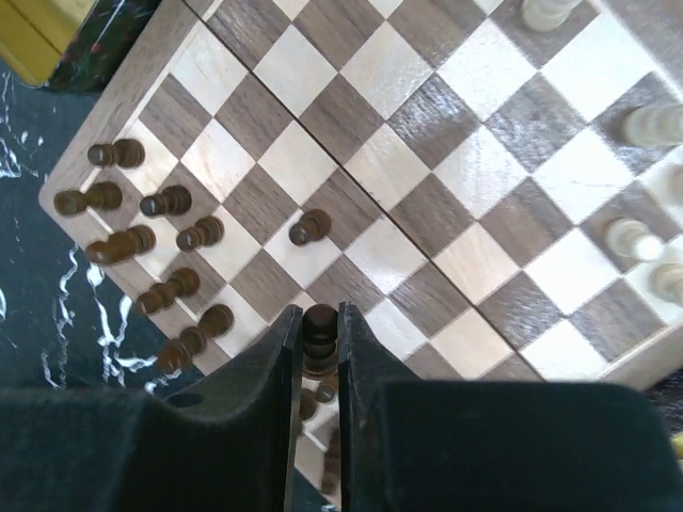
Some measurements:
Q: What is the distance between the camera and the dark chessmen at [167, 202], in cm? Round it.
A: The depth is 22 centimeters.
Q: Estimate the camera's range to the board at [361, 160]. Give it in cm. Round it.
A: It's 22 centimeters away.
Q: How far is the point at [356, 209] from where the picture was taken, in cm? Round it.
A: Somewhere near 22 centimeters.
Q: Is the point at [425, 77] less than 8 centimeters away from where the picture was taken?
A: No
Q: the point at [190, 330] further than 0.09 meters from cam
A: Yes
